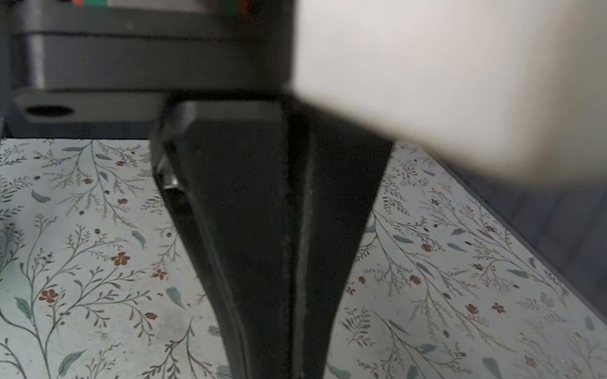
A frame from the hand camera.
Q1. how far apart the spot at pixel (x=204, y=65) and the spot at pixel (x=173, y=342)
In millimetres, please.
A1. 412 mm

Q2. How far away from the viewer does the spot at pixel (x=334, y=313) sit? In millimetres, please.
A2. 105 mm

Q3. The spot at pixel (x=583, y=349) is how far from the camera? In millimetres, please.
A3. 570 mm

